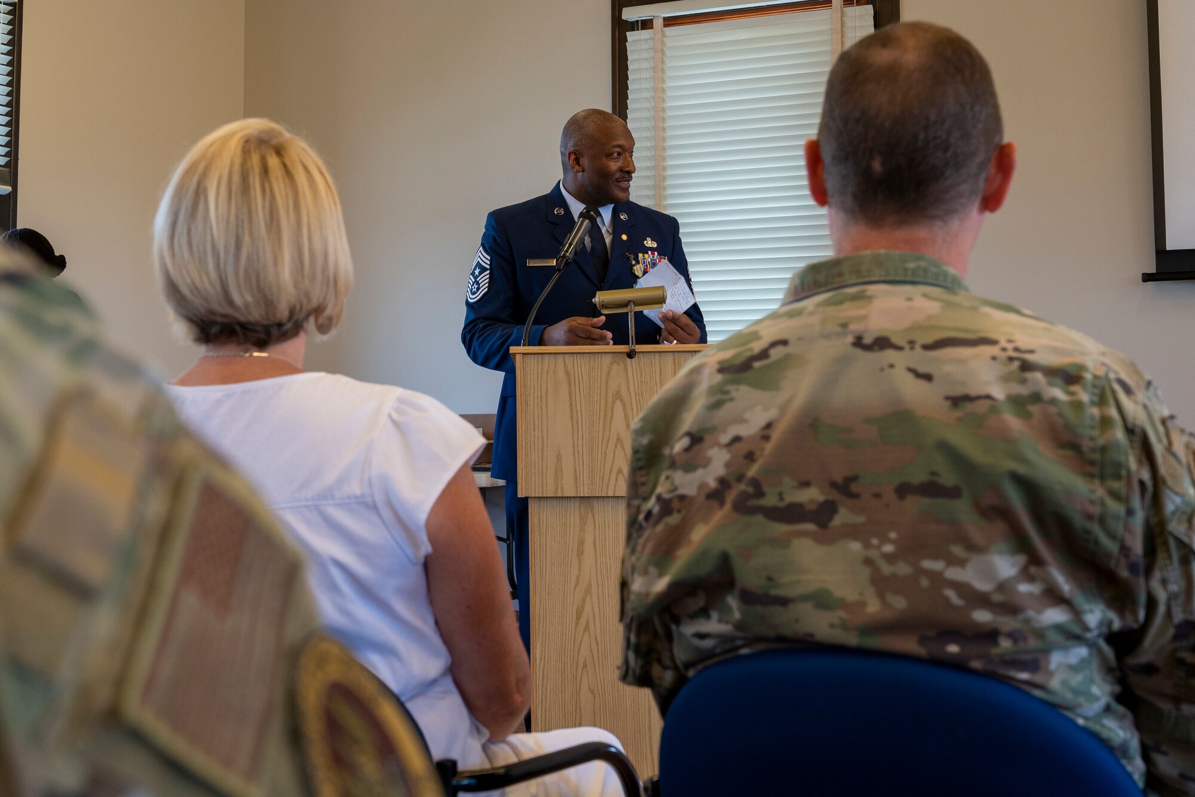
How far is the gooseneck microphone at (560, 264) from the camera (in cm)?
247.7
